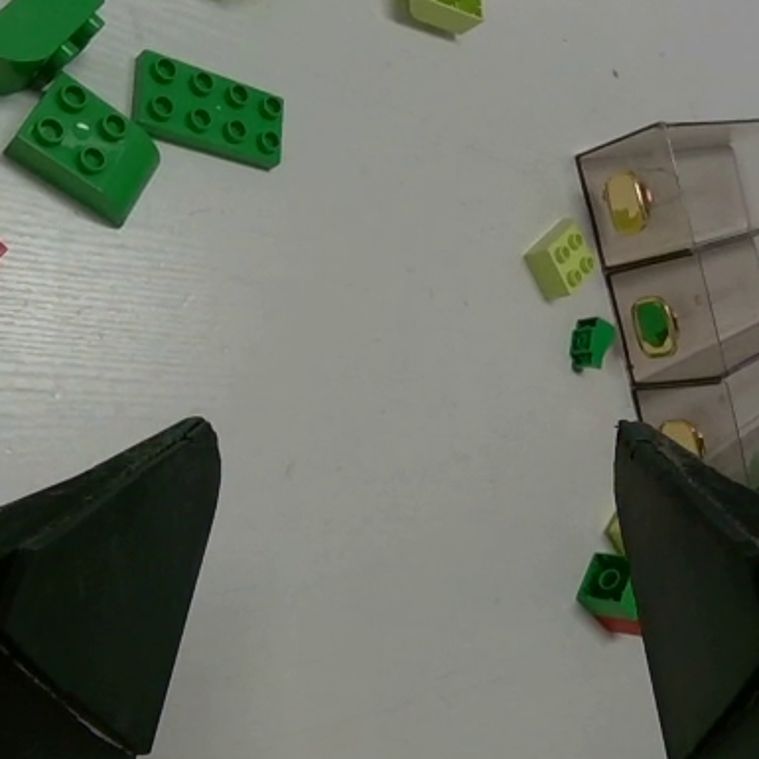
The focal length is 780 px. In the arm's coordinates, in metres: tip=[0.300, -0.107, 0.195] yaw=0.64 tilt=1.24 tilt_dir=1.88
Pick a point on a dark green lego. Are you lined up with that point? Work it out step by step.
Dark green lego: at (50, 22)
Going straight down, the gripper lands at: (82, 476)
Gap right in the picture ~ -0.039 m
Gap up in the picture ~ 0.150 m
Picture right, in the arm's axes = (cos(yaw), sin(yaw)) = (cos(0.64), sin(0.64)) = (0.802, 0.597)
Picture up, in the arm's axes = (-sin(yaw), cos(yaw)) = (-0.597, 0.802)
Move = gap right * picture right + gap up * picture up = -0.039 * (0.802, 0.597) + 0.150 * (-0.597, 0.802) = (-0.121, 0.097) m
Goal = tip + move = (0.300, -0.107) + (-0.121, 0.097) = (0.179, -0.010) m
Length of the move = sqrt((-0.121)**2 + 0.097**2) = 0.155 m
Lined up (within 0.02 m)? 0.155 >= 0.02, so no
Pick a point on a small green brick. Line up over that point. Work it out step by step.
Small green brick: at (186, 105)
Going straight down, the gripper lands at: (82, 476)
Gap right in the picture ~ 0.020 m
Gap up in the picture ~ 0.151 m
Picture right, in the arm's axes = (cos(yaw), sin(yaw)) = (cos(0.64), sin(0.64)) = (0.802, 0.597)
Picture up, in the arm's axes = (-sin(yaw), cos(yaw)) = (-0.597, 0.802)
Move = gap right * picture right + gap up * picture up = 0.020 * (0.802, 0.597) + 0.151 * (-0.597, 0.802) = (-0.074, 0.133) m
Goal = tip + move = (0.300, -0.107) + (-0.074, 0.133) = (0.226, 0.026) m
Length of the move = sqrt((-0.074)**2 + 0.133**2) = 0.152 m
Already lined up (within 0.02 m)? 0.152 >= 0.02, so no
